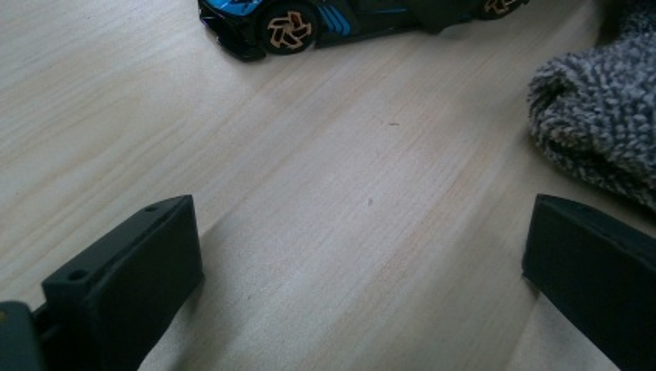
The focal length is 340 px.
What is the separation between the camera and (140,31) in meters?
0.143

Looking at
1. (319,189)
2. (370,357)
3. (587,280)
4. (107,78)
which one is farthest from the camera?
(107,78)

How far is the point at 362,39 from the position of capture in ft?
0.461

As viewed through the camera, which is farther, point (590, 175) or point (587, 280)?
point (590, 175)

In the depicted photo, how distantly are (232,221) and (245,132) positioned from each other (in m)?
0.034

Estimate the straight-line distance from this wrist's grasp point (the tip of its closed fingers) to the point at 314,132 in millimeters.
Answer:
31

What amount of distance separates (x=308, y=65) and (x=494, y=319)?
109mm

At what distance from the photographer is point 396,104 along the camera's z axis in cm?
12.5

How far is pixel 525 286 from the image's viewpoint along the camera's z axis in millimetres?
96

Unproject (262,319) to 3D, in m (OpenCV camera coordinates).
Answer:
(-0.018, 0.037, 0.092)

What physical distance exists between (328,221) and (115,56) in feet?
0.370

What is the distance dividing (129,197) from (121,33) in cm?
8.0

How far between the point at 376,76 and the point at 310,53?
2.9 centimetres

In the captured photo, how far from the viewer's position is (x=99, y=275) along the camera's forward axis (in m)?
0.055

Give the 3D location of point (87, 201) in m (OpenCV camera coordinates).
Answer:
(-0.078, 0.005, 0.107)

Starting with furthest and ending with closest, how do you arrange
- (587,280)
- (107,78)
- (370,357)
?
(107,78) → (370,357) → (587,280)

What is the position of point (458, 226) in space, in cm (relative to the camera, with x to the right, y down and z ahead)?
(4.0, 1.3, 10.4)

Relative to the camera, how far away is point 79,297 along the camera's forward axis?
52 mm

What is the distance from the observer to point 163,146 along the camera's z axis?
11.7 cm

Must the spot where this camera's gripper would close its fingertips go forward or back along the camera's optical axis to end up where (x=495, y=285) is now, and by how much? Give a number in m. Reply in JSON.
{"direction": "back", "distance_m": 0.017}

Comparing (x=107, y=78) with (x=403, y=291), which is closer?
(x=403, y=291)

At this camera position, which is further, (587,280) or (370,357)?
(370,357)

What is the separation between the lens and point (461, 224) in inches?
4.10

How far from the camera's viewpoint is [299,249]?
0.330ft

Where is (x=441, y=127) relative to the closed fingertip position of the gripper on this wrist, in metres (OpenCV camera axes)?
(0.031, -0.028, 0.007)

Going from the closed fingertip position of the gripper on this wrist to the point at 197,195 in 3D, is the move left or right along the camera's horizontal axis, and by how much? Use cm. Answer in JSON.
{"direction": "left", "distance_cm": 5.2}

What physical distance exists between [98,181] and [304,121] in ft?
0.236
